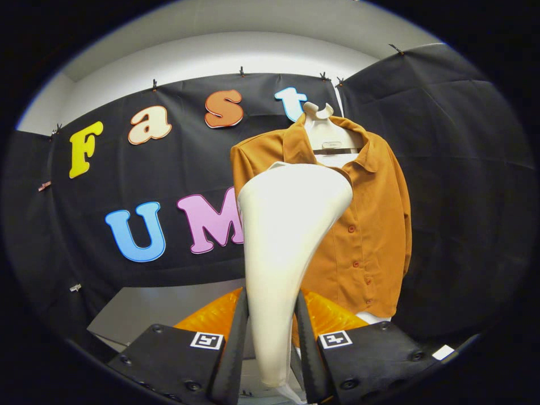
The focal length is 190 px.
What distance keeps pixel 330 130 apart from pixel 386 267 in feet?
1.340

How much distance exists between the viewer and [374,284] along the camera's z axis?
366 millimetres

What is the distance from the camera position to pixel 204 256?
0.849 meters

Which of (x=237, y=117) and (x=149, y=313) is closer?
(x=149, y=313)

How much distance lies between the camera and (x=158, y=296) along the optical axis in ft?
1.333

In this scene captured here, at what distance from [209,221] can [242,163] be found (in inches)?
22.97

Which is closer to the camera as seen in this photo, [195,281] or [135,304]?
[135,304]

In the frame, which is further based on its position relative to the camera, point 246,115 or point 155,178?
point 246,115

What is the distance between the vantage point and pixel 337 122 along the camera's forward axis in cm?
40.1

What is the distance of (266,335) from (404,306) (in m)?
1.173

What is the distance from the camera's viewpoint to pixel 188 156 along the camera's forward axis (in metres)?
0.803

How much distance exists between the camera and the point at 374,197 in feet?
1.256

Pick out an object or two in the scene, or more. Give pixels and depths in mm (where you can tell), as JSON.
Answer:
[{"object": "orange shirt", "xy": [370, 225], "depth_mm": 378}, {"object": "black cloth wall", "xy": [472, 168]}, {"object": "light grey counter", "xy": [149, 313], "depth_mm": 325}, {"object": "pale hanger", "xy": [327, 132]}, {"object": "white garment steamer", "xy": [285, 236], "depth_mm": 125}]

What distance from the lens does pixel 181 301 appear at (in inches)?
15.43

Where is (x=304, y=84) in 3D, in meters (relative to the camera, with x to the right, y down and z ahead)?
(0.220, -0.880, 0.962)

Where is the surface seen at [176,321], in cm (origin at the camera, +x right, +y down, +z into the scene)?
(-22.5, 32.1, 31.2)

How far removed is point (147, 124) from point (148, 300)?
89.3cm

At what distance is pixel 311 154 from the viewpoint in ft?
1.072
